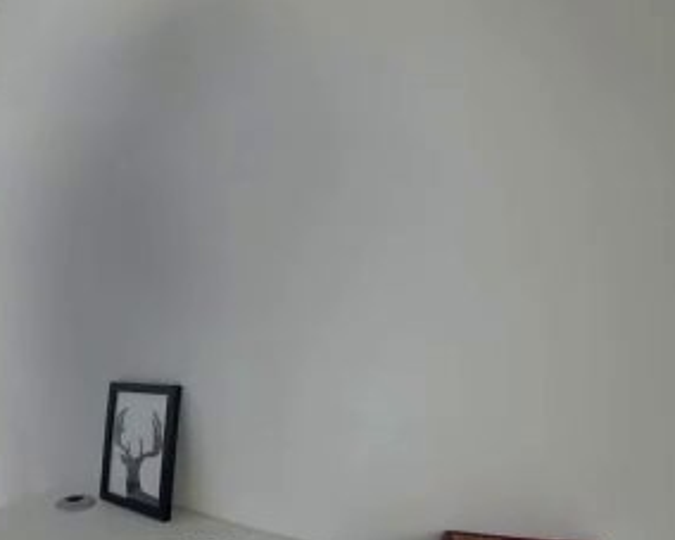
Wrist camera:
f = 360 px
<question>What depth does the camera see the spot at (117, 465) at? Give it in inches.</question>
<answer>16.6 in.</answer>
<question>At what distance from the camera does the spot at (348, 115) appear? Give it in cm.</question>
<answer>About 44.4 cm from the camera.</answer>
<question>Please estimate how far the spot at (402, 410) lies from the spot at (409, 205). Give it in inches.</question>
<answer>The distance is about 8.4 in.</answer>
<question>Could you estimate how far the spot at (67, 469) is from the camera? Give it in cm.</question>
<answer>Maybe 50.2 cm.</answer>
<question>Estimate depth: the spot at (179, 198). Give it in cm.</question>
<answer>I'd say 50.2 cm.</answer>
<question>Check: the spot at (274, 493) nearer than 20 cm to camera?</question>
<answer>nope</answer>
